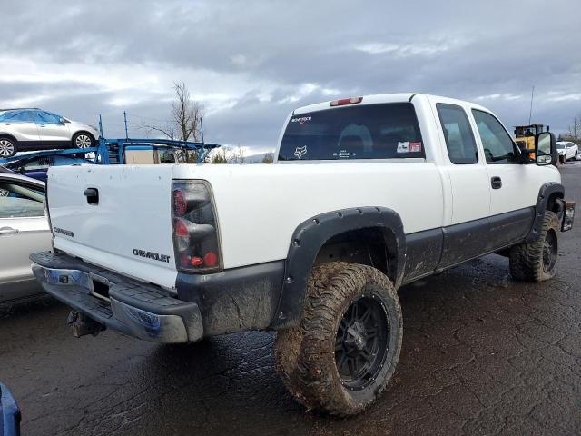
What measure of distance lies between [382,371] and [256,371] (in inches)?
38.6

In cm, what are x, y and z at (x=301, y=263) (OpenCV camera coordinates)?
(6, 24, 238)

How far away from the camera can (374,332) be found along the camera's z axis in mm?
2918

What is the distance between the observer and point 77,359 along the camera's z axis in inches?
144

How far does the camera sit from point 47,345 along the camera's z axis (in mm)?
3934

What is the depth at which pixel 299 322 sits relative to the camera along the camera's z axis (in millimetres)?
2424

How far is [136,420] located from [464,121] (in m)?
3.51

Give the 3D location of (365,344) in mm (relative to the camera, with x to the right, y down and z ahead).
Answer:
(467, 789, 2834)

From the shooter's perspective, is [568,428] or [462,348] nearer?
[568,428]

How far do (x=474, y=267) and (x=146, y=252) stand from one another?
4996mm

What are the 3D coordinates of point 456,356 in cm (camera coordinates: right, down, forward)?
(127, 106, 348)

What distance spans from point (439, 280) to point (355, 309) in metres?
3.08

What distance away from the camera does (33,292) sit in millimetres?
4543

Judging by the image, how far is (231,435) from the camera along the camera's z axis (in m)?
2.58

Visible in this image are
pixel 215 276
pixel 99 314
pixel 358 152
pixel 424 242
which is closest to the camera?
pixel 215 276

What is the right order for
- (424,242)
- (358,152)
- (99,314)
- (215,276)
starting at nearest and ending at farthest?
(215,276)
(99,314)
(424,242)
(358,152)

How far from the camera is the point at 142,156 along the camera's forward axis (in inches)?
721

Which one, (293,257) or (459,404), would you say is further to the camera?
(459,404)

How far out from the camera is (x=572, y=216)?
5895mm

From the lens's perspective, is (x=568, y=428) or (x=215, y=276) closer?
(x=215, y=276)

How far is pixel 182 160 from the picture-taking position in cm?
1625

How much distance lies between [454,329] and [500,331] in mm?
380

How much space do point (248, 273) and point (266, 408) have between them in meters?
1.12
